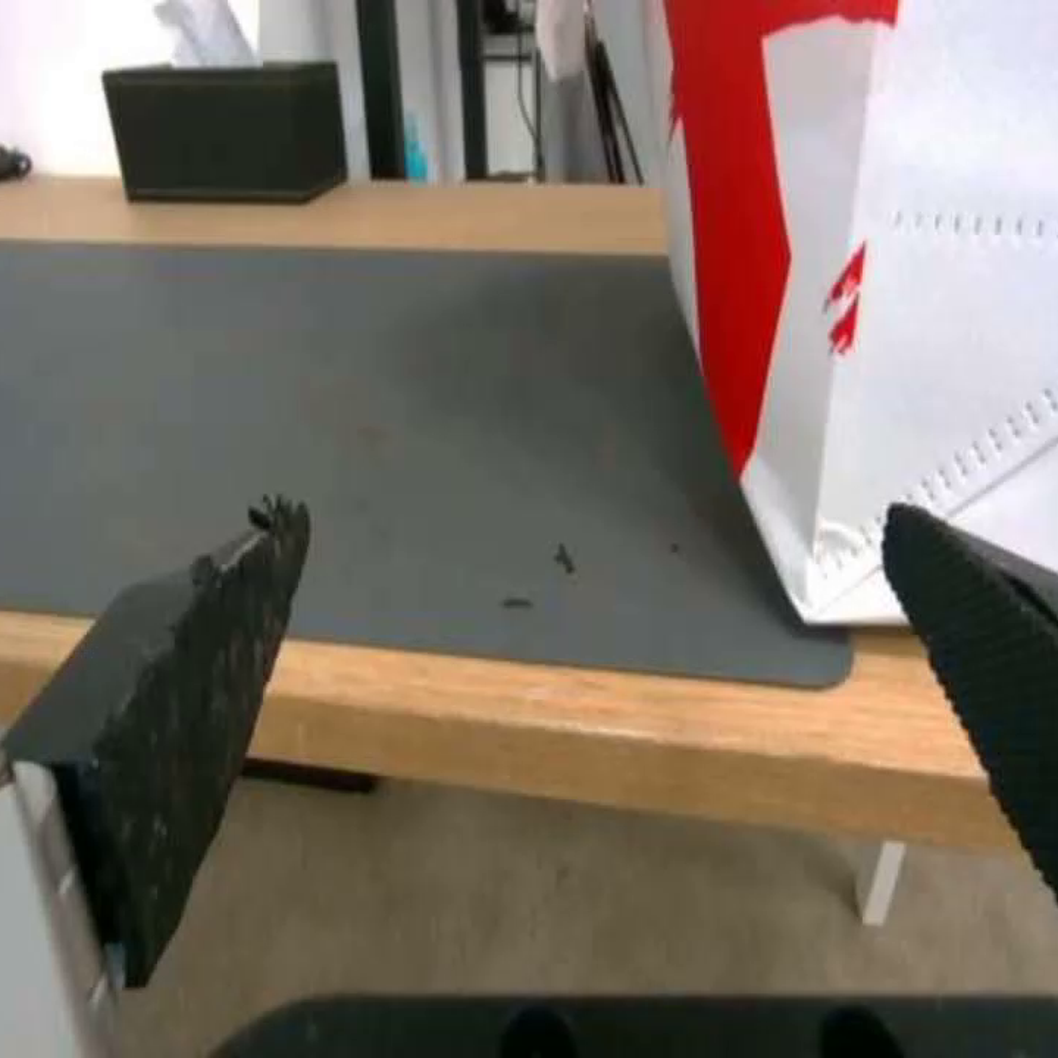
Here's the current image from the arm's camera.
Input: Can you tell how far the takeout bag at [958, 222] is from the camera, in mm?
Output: 191 mm, roughly.
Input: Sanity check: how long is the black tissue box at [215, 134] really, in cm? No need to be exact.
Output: About 23 cm, I think.
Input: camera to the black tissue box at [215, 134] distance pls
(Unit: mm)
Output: It's about 723 mm away.
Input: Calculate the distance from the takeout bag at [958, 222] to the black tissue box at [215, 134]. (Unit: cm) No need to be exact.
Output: 74 cm or so.
